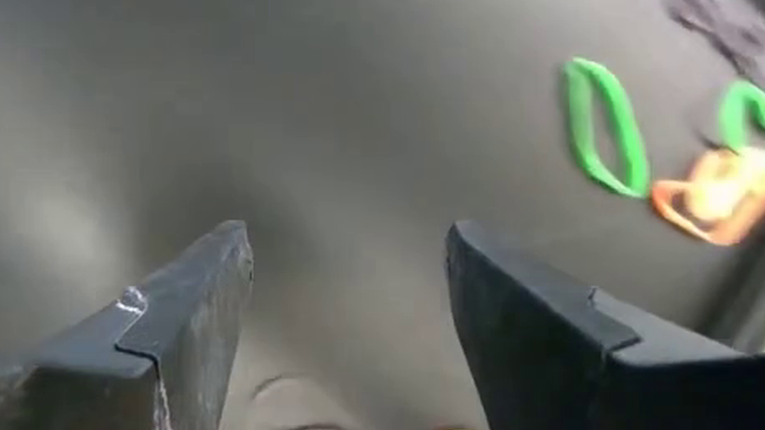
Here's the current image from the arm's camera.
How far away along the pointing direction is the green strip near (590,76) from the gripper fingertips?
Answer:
0.197m forward.
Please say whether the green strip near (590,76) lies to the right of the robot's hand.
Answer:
Yes.
